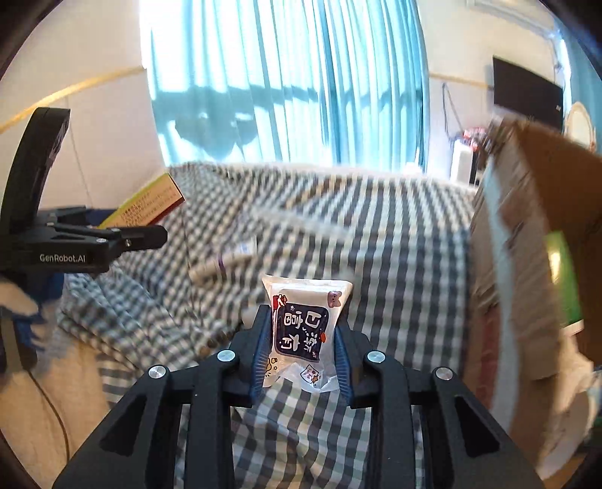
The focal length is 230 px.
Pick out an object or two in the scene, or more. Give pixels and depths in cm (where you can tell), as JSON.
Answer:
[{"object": "checked cloth", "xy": [395, 263], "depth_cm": 22.9}, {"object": "box", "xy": [151, 205], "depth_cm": 16.2}, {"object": "white tube", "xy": [226, 260], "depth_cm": 31.1}, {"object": "cardboard carton", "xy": [526, 226]}, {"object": "white snack packet", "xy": [305, 324], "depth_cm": 10.7}]

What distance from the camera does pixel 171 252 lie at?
1.148 ft

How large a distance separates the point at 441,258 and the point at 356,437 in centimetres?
19.4

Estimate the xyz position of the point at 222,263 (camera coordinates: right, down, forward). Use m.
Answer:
(-0.108, 0.016, 0.311)

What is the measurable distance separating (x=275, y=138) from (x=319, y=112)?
2.658 ft

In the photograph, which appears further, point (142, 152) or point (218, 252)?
point (142, 152)

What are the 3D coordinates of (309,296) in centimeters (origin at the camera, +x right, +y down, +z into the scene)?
(0.4, 2.1, 10.9)

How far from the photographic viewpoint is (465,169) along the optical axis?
1193mm

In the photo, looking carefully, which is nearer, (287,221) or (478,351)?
(478,351)

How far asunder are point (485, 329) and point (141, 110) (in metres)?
1.024

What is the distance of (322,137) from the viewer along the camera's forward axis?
1964mm

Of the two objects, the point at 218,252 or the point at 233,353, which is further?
the point at 218,252

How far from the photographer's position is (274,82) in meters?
1.184

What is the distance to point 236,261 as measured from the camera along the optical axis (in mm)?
304

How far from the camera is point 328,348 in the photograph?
10.2cm

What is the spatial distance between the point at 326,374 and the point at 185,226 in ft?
1.164

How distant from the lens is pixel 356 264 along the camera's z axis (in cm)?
24.7

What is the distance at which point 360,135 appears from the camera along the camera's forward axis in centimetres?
190.5
